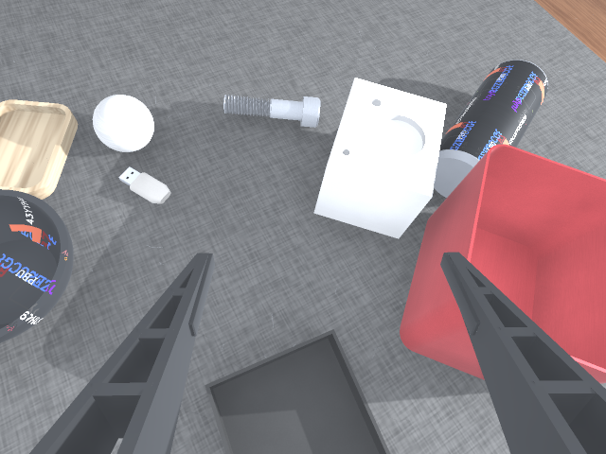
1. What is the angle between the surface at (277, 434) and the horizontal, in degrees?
0
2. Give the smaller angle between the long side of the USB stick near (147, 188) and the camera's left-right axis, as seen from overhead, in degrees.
30
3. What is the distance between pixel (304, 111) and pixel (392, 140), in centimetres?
9
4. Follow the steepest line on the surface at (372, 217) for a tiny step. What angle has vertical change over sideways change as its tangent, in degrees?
90
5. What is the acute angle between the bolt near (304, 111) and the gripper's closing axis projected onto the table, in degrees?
2
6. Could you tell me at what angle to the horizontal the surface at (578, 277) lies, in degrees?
90
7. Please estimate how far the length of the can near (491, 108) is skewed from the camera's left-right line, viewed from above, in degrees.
54
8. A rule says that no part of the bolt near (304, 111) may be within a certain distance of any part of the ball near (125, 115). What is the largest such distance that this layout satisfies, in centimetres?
6
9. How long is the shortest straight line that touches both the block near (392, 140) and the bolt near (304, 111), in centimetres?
2
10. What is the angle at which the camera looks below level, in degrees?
64
